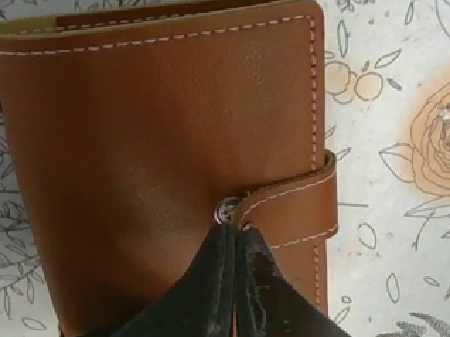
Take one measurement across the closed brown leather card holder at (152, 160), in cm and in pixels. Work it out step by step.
Physical size: about 7.6 cm
Opposite edges: (18, 181), (324, 149)
Apparent size = sqrt((324 - 18)^2 + (181 - 149)^2) = 308 px
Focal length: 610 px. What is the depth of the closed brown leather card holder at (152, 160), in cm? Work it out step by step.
Distance from the camera = focal length * physical size / apparent size = 610 * 7.6 / 308 = 15.1 cm
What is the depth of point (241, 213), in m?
0.152
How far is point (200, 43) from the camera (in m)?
0.133
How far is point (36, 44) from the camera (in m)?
0.129
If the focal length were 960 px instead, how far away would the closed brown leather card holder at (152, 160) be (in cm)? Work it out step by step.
Distance from the camera = focal length * physical size / apparent size = 960 * 7.6 / 308 = 23.7 cm
